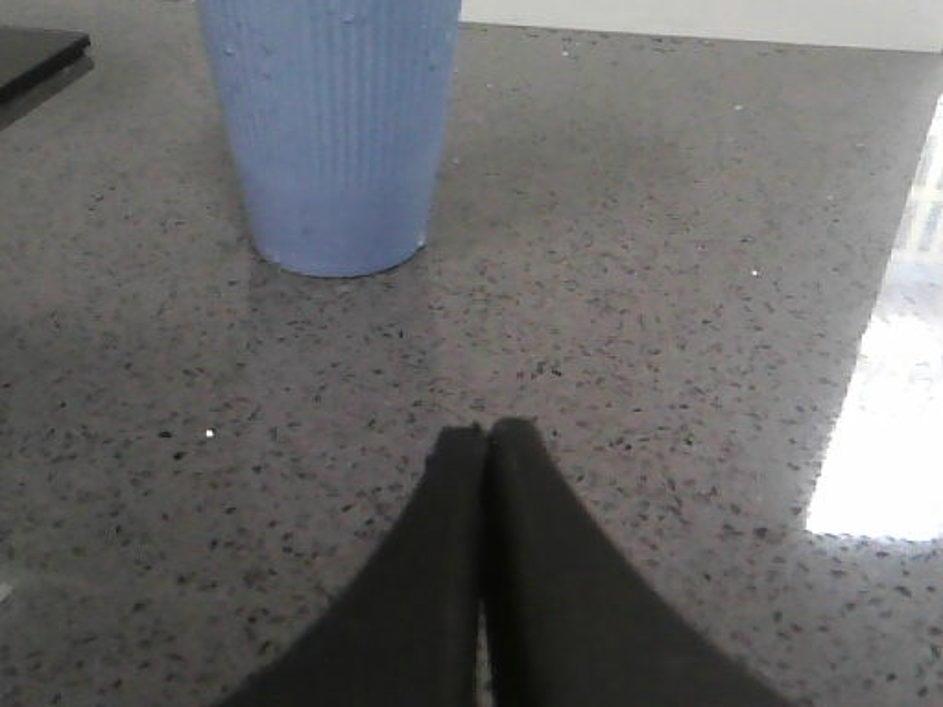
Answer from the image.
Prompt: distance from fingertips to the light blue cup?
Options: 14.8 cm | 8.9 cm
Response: 14.8 cm

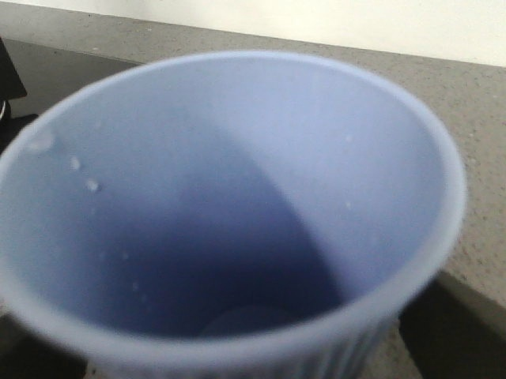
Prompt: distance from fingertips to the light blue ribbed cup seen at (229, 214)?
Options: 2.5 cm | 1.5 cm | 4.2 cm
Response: 2.5 cm

